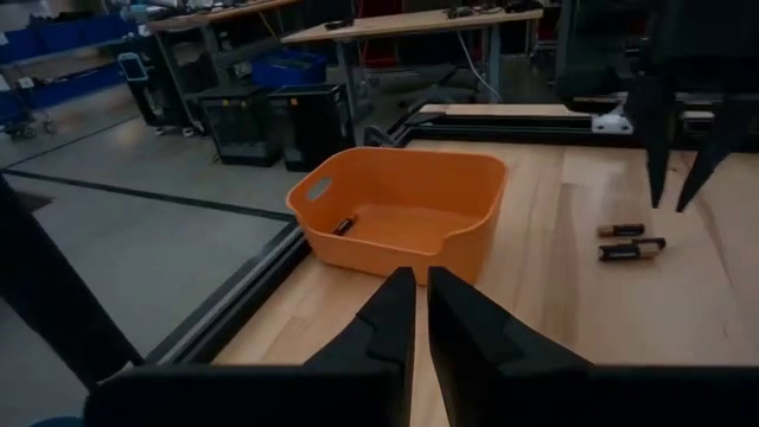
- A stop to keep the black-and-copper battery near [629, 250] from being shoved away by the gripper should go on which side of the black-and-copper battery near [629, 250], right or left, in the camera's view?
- right
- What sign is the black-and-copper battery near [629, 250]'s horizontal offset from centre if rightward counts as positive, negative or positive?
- positive
